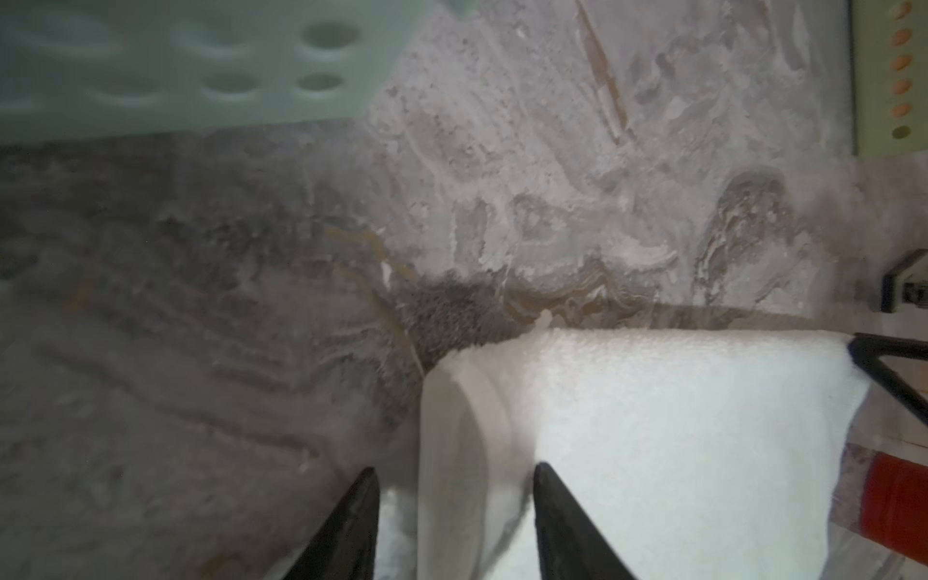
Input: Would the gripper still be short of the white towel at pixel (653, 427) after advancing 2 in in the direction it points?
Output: No.
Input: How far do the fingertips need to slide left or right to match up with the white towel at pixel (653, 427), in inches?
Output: 3.2 in right.
